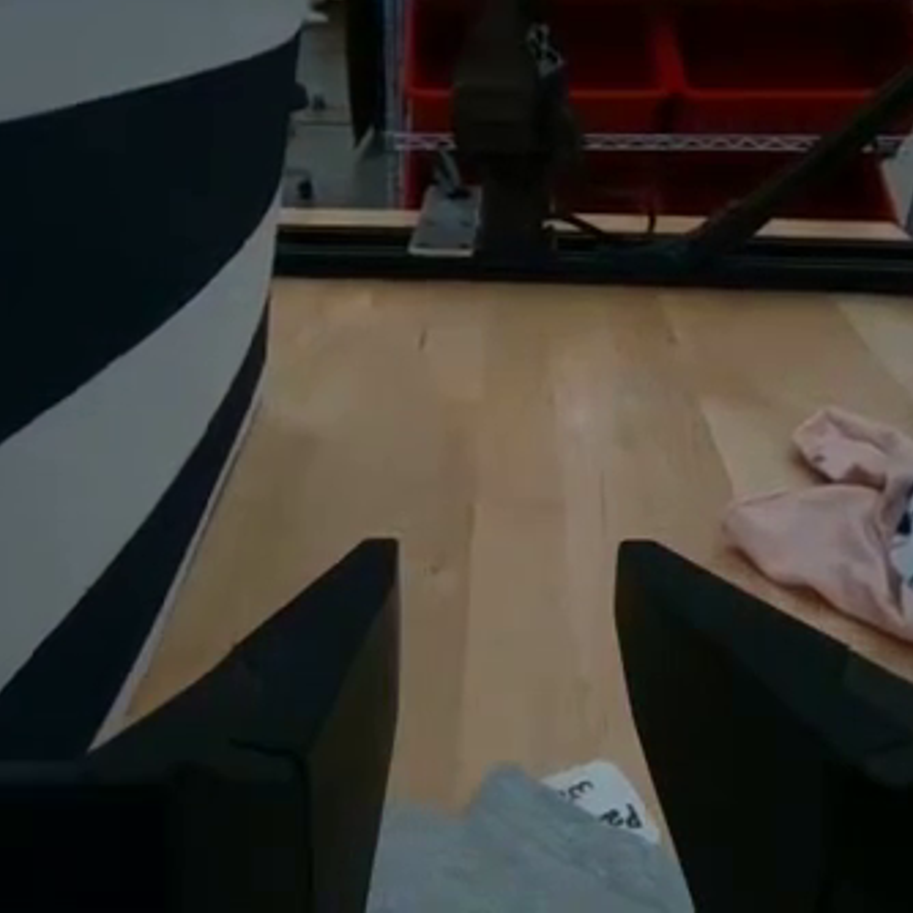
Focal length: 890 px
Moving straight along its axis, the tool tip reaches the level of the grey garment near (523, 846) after 11.7 cm.
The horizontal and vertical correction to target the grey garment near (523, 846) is 1.7 cm to the right and 16.0 cm down.
